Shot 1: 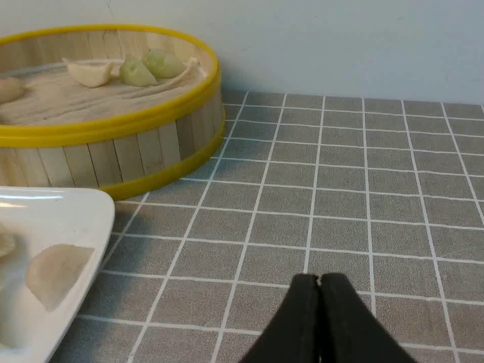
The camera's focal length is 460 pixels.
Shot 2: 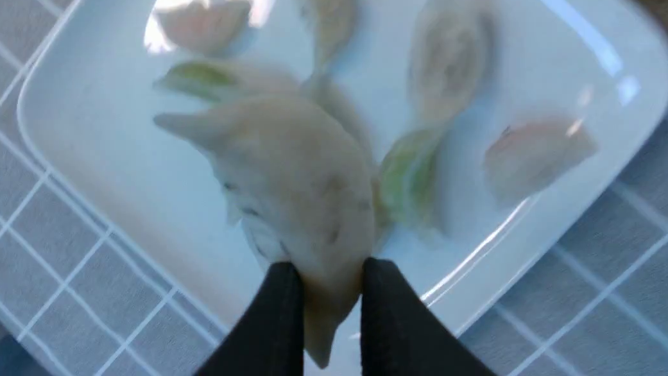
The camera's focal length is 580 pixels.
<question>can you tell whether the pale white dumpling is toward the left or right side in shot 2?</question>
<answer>Right</answer>
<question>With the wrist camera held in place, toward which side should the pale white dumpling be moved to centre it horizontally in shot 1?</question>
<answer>Right</answer>
